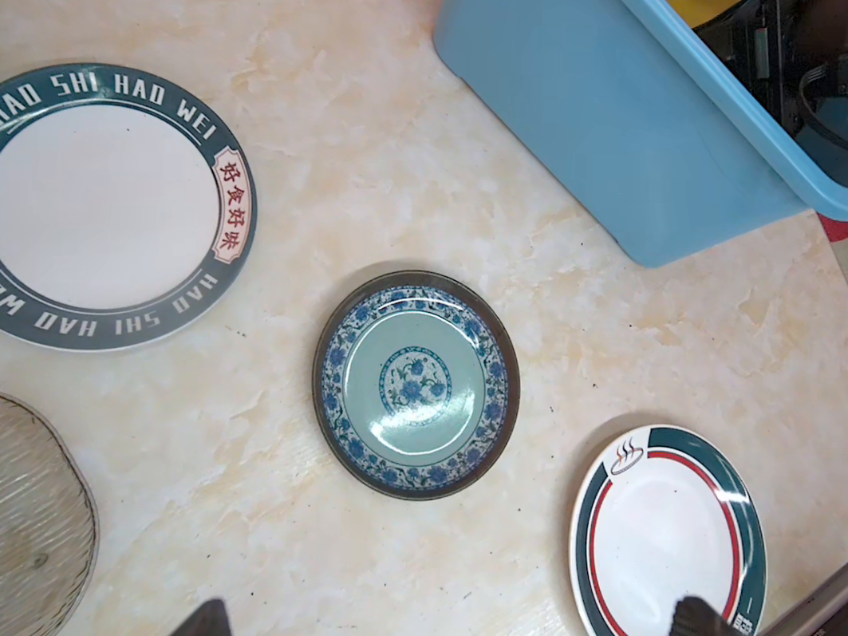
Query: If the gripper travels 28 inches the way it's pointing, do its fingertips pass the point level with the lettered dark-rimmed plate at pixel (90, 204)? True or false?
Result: True.
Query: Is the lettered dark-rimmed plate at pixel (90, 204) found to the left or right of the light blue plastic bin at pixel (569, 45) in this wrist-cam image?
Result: Left.
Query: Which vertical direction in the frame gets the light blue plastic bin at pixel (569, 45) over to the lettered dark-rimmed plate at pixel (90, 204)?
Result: Down.
